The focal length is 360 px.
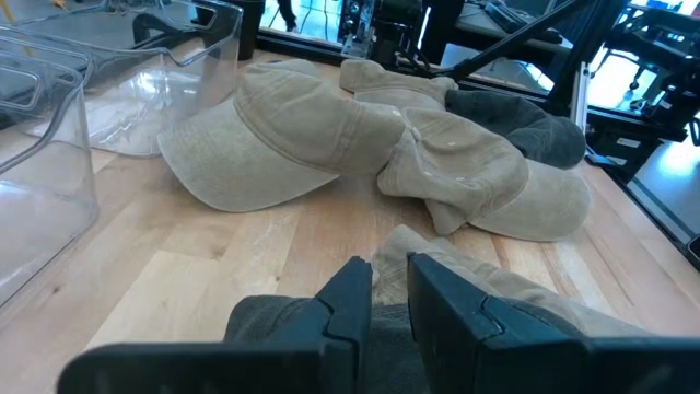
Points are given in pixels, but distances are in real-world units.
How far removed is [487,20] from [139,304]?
4.339ft

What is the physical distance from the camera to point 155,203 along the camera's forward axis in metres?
0.303

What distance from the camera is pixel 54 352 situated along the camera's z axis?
195mm

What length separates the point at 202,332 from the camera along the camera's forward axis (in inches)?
8.69

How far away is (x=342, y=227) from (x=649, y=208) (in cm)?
43.3

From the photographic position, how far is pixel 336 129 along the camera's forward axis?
0.311m

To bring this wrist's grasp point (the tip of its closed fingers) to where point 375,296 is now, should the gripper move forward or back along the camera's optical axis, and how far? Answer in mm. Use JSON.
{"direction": "forward", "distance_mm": 142}

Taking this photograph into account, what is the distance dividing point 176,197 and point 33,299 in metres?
0.123

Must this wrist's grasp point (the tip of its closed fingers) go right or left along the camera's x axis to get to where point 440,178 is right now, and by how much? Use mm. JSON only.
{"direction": "right", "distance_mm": 68}

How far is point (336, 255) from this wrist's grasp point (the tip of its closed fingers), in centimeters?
18.8

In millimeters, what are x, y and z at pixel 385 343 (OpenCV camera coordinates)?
(16, 68, 170)

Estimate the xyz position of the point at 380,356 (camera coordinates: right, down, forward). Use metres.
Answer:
(0.013, 0.073, 0.167)

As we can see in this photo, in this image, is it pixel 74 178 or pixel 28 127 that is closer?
pixel 74 178

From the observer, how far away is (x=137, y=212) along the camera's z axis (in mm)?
289

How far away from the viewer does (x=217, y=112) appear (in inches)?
12.91

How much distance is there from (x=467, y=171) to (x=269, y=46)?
1.712 ft

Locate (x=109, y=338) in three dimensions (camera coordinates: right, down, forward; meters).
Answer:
(-0.143, 0.081, 0.206)

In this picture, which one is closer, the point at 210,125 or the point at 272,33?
the point at 210,125

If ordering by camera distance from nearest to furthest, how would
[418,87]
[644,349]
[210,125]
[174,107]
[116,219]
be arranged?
1. [644,349]
2. [116,219]
3. [210,125]
4. [174,107]
5. [418,87]

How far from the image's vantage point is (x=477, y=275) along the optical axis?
0.260 m

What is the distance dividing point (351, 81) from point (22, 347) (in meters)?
0.511

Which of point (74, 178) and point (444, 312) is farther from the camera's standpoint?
point (74, 178)

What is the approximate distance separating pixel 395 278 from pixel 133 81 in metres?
0.288

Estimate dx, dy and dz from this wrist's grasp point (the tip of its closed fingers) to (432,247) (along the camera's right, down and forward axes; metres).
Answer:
(0.051, 0.017, 0.164)

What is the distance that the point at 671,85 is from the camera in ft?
2.351

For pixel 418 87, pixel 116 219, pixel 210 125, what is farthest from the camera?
pixel 418 87

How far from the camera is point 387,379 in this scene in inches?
6.35
